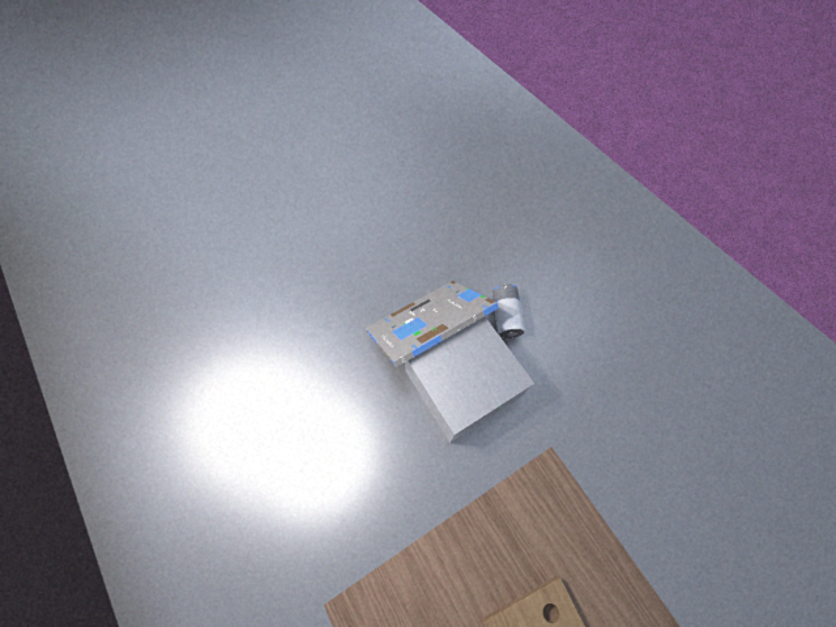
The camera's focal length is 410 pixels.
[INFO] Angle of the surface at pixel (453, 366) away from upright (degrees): 90
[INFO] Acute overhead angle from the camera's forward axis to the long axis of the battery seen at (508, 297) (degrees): 4
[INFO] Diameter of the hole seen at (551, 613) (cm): 1.6
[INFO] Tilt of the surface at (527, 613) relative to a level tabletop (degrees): 0
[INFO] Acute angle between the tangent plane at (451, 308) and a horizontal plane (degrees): 41
